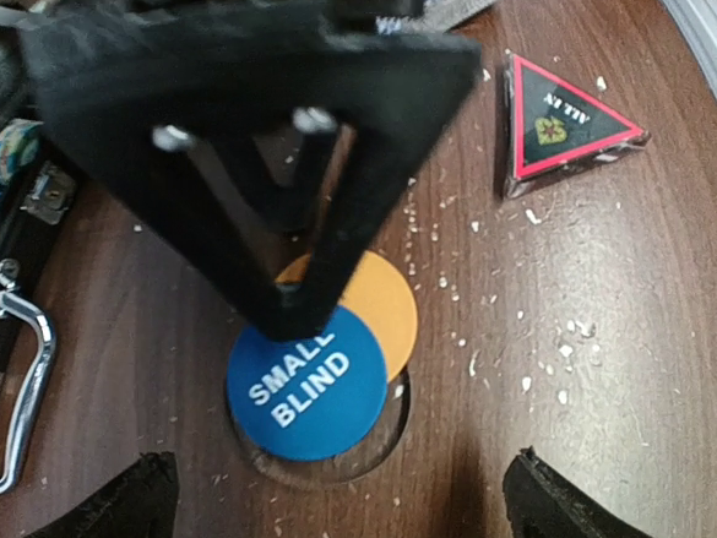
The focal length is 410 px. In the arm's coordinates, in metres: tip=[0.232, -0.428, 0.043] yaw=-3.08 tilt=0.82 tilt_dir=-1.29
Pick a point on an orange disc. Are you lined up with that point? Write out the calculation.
Orange disc: at (378, 294)
Spot straight below the gripper: (361, 468)
Error right in the picture ~ 0.007 m
Error up in the picture ~ 0.053 m
Picture right, in the arm's axes = (cos(yaw), sin(yaw)) = (cos(-3.08), sin(-3.08)) = (-0.998, -0.062)
Picture up, in the arm's axes = (-sin(yaw), cos(yaw)) = (0.062, -0.998)
Move = error right * picture right + error up * picture up = 0.007 * (-0.998, -0.062) + 0.053 * (0.062, -0.998) = (-0.004, -0.053) m
Goal = tip + move = (0.232, -0.428) + (-0.004, -0.053) = (0.228, -0.481) m
Distance to move = sqrt((-0.004)**2 + (-0.053)**2) = 0.053 m
Lined up (within 0.02 m)? 0.053 >= 0.02, so no
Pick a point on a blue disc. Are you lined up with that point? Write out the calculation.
Blue disc: at (307, 398)
Spot straight below the gripper: (361, 468)
Error right in the picture ~ -0.013 m
Error up in the picture ~ 0.022 m
Picture right, in the arm's axes = (cos(yaw), sin(yaw)) = (cos(-3.08), sin(-3.08)) = (-0.998, -0.062)
Picture up, in the arm's axes = (-sin(yaw), cos(yaw)) = (0.062, -0.998)
Move = error right * picture right + error up * picture up = -0.013 * (-0.998, -0.062) + 0.022 * (0.062, -0.998) = (0.014, -0.021) m
Goal = tip + move = (0.232, -0.428) + (0.014, -0.021) = (0.246, -0.449) m
Distance to move = sqrt(0.014**2 + (-0.021)**2) = 0.025 m
Lined up (within 0.02 m)? 0.025 >= 0.02, so no
